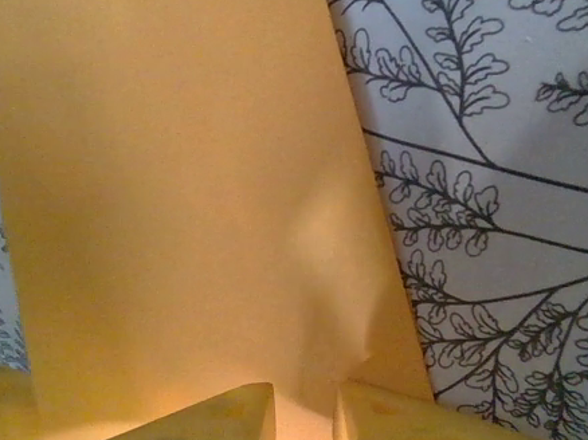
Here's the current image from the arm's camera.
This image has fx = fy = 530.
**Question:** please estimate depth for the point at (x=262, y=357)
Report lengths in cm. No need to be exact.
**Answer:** The camera is 10 cm from the point at (x=262, y=357).

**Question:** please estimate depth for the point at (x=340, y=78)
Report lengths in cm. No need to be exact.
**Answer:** The camera is 8 cm from the point at (x=340, y=78).

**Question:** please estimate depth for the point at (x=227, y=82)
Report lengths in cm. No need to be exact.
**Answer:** The camera is 9 cm from the point at (x=227, y=82).

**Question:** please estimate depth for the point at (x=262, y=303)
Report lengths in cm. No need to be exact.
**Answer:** The camera is 10 cm from the point at (x=262, y=303).

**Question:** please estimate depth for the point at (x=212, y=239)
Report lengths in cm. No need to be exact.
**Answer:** The camera is 10 cm from the point at (x=212, y=239).

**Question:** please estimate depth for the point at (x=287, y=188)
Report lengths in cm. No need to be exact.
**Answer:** The camera is 9 cm from the point at (x=287, y=188).

